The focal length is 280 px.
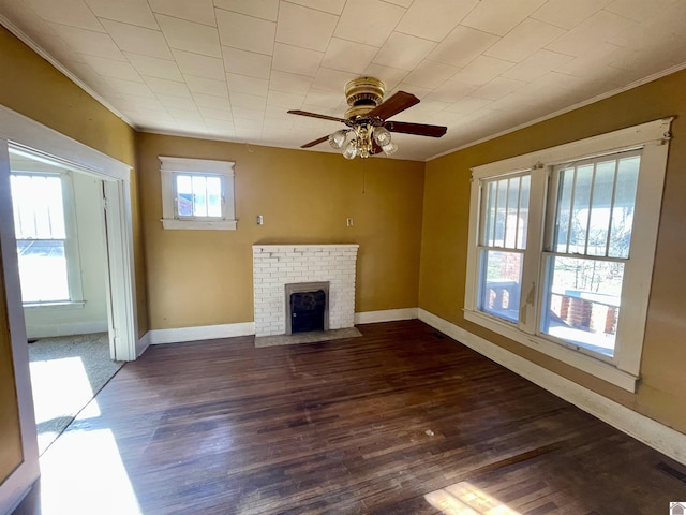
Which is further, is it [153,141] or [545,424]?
[153,141]

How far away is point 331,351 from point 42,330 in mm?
3849

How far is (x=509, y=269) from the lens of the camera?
3.23 m

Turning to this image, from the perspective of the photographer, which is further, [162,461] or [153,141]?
[153,141]

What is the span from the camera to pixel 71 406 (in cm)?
236

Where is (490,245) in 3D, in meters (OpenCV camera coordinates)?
(1.84, -0.15, 3.45)

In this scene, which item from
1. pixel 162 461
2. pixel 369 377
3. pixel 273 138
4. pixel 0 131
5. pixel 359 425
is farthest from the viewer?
pixel 273 138

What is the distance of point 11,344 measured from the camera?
5.10ft

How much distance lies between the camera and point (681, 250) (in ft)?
6.12

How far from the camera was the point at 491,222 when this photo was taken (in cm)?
344

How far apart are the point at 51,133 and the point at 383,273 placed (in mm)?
3931

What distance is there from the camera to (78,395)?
2504 mm

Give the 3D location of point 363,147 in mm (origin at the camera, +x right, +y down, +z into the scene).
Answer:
(154, -810, 2045)

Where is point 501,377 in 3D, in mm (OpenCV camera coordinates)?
(1689, 1277, 2963)

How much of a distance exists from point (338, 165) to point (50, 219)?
3.90 meters

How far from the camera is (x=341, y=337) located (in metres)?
3.95

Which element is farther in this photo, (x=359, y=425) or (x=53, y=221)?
(x=53, y=221)

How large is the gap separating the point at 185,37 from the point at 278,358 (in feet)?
9.82

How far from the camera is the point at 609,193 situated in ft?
7.47

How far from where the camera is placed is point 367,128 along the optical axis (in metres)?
1.96

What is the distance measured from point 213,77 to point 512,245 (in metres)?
3.32

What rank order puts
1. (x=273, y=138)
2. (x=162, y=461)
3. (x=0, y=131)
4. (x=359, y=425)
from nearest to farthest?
(x=0, y=131)
(x=162, y=461)
(x=359, y=425)
(x=273, y=138)

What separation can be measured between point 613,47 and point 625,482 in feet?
8.67
